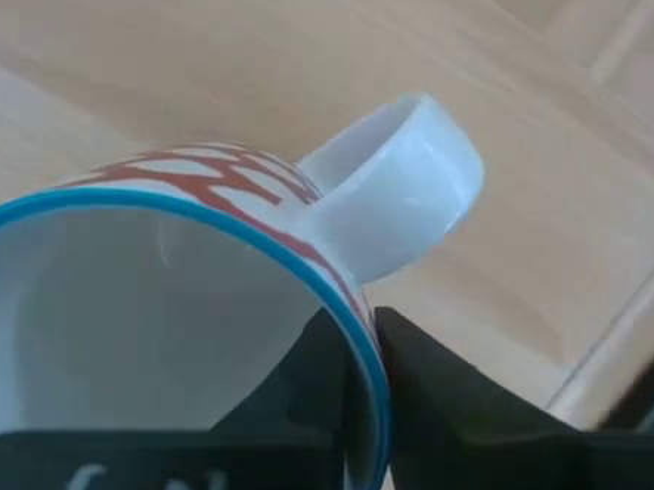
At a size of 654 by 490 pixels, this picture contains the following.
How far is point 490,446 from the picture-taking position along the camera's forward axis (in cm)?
4.7

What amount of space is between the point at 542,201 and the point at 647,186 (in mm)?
52

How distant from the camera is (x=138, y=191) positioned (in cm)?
7.2

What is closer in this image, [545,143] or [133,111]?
[133,111]

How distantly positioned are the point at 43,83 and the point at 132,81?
0.031 meters

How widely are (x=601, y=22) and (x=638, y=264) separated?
120mm

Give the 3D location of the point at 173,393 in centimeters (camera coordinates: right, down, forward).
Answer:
(-4.1, 4.0, 12.6)

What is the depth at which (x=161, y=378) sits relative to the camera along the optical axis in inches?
4.97

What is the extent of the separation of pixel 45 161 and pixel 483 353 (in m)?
0.213

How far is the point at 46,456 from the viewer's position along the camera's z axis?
3.4cm

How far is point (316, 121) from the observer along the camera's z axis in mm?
188

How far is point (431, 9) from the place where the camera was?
0.183 meters

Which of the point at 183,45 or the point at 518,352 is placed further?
the point at 518,352

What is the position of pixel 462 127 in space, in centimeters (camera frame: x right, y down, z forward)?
(5.6, -4.8, 20.1)

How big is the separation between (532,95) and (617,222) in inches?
3.05

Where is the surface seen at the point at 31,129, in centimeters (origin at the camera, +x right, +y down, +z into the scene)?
(-10.8, -4.2, 16.9)

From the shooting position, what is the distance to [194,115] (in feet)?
0.586

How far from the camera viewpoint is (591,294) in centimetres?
24.1

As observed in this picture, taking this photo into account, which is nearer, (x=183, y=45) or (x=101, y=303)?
(x=101, y=303)

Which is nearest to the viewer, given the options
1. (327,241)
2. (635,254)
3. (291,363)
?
(291,363)

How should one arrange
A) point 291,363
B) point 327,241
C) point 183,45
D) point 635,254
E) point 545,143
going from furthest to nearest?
1. point 635,254
2. point 545,143
3. point 183,45
4. point 327,241
5. point 291,363

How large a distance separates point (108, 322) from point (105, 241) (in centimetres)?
2.1

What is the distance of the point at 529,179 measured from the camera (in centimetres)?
21.4
